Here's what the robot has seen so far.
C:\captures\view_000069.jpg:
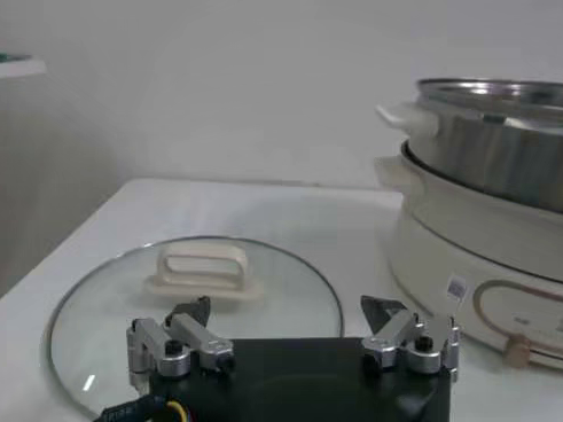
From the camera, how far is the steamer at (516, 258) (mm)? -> 308 millimeters
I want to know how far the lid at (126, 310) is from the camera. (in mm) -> 369 millimeters
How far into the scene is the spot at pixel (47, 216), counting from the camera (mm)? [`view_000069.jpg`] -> 759 millimeters
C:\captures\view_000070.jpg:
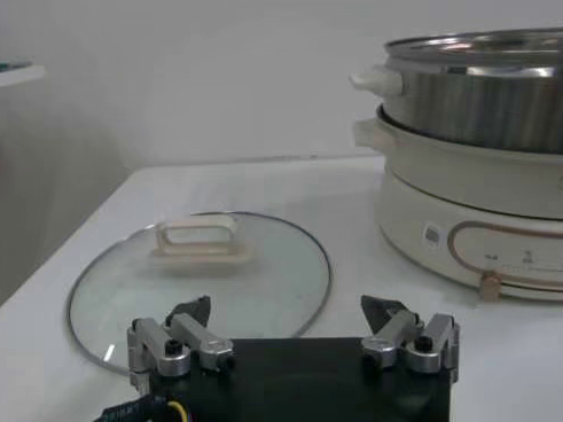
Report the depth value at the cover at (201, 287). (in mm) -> 399 millimeters
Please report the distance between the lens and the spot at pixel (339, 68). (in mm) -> 675 millimeters
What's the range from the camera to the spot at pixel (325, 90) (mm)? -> 693 millimeters
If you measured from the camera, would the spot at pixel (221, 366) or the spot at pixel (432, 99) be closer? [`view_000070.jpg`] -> The spot at pixel (221, 366)
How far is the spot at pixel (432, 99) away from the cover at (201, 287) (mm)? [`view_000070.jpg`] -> 289 millimeters
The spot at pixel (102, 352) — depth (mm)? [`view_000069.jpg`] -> 318 millimeters
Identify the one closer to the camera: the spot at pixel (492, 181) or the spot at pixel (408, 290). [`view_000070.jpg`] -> The spot at pixel (492, 181)
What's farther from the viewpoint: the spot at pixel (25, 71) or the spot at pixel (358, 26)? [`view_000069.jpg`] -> The spot at pixel (358, 26)
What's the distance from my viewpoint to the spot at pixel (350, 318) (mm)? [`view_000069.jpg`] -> 386 millimeters
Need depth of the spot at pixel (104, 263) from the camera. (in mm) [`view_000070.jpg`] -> 447 millimeters
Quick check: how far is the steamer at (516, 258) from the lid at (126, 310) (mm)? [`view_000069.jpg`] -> 355 millimeters
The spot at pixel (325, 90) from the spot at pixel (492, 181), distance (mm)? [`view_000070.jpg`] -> 435 millimeters
